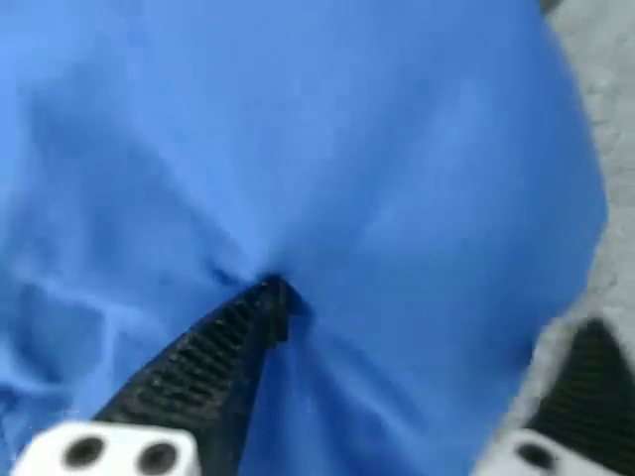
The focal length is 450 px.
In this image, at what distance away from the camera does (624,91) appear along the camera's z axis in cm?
15.9

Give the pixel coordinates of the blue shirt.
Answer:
(327, 149)

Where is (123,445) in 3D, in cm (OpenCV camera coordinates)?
(-3.0, 3.4, 7.3)

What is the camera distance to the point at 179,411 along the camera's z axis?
0.278 feet

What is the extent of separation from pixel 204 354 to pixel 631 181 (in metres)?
0.160

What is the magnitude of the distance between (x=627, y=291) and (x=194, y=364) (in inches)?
6.32

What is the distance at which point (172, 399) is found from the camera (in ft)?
0.286

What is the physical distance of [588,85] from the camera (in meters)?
0.160

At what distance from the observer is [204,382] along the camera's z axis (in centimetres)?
9.3

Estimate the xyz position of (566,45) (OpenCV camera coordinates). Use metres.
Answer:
(0.089, -0.066, 0.159)

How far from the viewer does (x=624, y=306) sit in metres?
0.170

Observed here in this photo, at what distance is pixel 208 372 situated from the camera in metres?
0.096

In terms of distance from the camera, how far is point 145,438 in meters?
0.074
